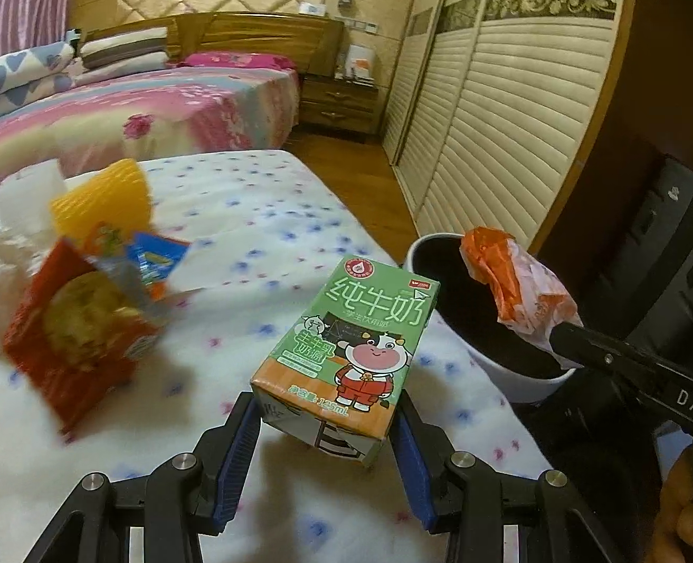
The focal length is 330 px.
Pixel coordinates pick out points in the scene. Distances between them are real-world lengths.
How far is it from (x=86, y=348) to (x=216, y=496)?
0.094m

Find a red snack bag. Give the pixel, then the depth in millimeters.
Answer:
[71, 335], 99 millimeters

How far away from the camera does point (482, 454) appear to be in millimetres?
142

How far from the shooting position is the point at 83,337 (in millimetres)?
103

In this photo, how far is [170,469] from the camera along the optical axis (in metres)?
0.063

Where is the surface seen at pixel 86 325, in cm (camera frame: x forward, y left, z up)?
(10.4, 10.9, -1.5)

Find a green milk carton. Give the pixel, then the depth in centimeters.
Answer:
[351, 348], 11.2 centimeters

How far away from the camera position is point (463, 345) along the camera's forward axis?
207 millimetres

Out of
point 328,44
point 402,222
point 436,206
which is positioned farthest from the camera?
point 328,44

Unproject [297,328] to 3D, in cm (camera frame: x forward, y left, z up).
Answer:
(11.8, 1.8, -1.7)

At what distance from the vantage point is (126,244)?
0.510 feet

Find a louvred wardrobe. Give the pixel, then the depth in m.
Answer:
[504, 140], 0.751 m

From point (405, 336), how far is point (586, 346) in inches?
4.12

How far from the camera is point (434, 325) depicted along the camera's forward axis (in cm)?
20.9

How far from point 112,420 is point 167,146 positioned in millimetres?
576

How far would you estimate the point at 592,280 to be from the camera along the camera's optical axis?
53.3 cm

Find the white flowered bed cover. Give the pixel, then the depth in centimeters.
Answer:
[266,208], 27.6 centimeters

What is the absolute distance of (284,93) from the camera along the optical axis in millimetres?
1432

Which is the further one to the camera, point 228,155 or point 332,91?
point 332,91

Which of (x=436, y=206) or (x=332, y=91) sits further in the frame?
(x=332, y=91)

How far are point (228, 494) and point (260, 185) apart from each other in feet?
0.945
